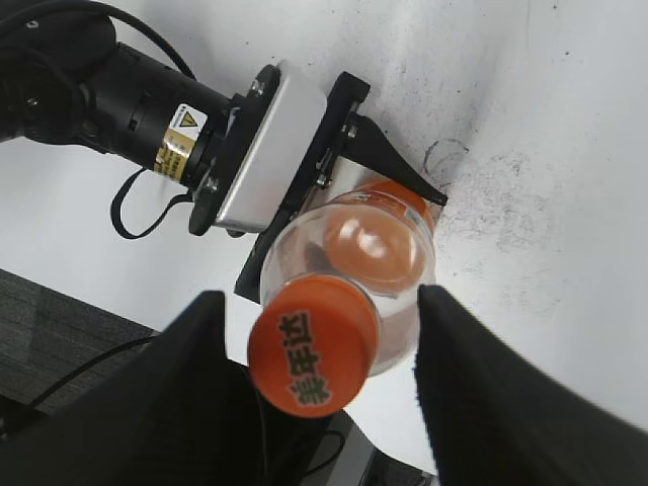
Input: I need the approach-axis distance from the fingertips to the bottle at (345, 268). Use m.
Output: 0.028 m
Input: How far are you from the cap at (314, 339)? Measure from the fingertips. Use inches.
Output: 0.6 in
